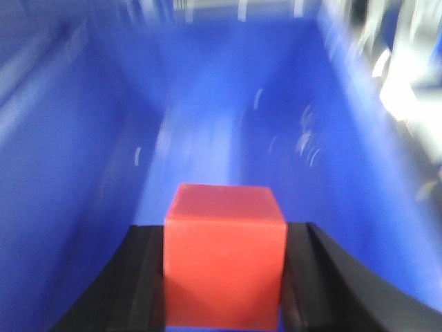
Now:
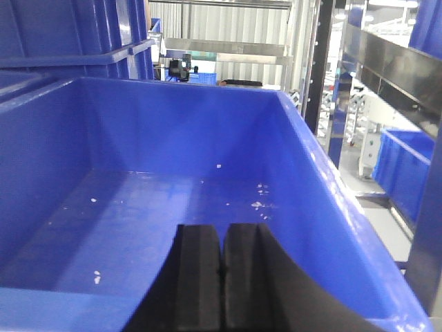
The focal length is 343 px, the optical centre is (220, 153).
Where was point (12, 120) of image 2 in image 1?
[35, 111]
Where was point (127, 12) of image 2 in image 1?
out of view
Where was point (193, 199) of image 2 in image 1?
[235, 143]
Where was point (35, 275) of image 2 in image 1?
[101, 252]
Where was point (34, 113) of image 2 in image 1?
[54, 91]
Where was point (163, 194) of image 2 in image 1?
[203, 141]
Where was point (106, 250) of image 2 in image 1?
[160, 216]
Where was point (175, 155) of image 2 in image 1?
[209, 93]
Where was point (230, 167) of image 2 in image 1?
[270, 98]
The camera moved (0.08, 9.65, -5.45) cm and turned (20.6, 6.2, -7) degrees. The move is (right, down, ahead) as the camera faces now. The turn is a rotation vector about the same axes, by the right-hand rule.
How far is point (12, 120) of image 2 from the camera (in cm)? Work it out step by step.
In image 1: (35, 111)
Lens distortion: small
With the camera's turn undone = (35, 111) rotated by (-20.6, -6.2, 7) degrees = (-19, 210)
Disparity in y = 210 - 120 = 90 px
Pixels from centre = 210 - 153 = 57 px
Depth = (focal length × move down - pixels from centre × move ahead) / disparity = (343 × 9.65 - 57 × (-5.45)) / 90 = (3309.95 - (-310.65)) / 90 = 3620.6 / 90 = 40.2 cm
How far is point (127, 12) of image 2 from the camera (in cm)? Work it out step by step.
In image 1: out of view, so can't triangulate
Estimated depth ≈ 72.4 cm
